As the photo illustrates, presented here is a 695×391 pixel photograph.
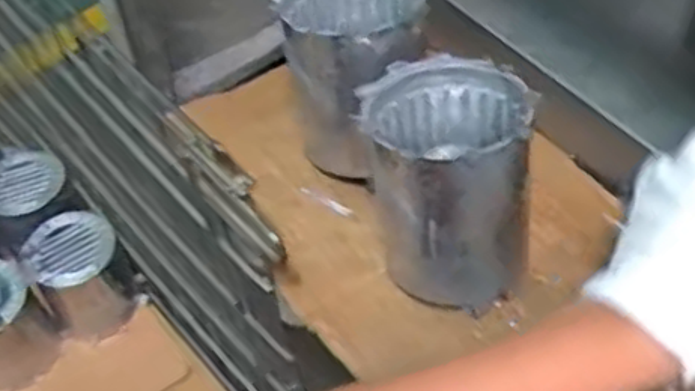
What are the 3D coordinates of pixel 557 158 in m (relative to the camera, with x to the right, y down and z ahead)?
(0.139, -0.024, 0.615)

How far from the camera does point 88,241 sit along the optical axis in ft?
3.109

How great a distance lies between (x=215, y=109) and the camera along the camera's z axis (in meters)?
0.682

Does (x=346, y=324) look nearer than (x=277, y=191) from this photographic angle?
Yes

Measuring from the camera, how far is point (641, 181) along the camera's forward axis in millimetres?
470

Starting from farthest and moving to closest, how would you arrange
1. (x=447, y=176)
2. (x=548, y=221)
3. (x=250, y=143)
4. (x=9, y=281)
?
(x=9, y=281)
(x=250, y=143)
(x=548, y=221)
(x=447, y=176)

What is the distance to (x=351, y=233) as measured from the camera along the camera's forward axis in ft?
1.969

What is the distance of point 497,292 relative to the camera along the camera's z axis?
55.1 centimetres

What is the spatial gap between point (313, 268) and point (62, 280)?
0.433m

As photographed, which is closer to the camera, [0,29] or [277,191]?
[277,191]

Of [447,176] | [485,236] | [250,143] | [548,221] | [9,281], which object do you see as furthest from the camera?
[9,281]

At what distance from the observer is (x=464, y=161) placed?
47.4cm

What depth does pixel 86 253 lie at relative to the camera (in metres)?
0.936

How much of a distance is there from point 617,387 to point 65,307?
0.673 m

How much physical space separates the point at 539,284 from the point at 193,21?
320 mm

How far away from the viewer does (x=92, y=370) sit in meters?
1.007

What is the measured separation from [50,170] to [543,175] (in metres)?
0.600

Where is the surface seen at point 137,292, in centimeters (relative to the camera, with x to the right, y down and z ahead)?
(-22.2, 10.2, 100.8)

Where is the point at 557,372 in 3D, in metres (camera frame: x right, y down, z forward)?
(0.093, 0.078, 0.414)

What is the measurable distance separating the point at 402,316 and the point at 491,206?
0.089m

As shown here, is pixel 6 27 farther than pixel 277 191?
Yes

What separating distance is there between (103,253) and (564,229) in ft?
1.676

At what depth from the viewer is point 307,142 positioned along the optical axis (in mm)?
631
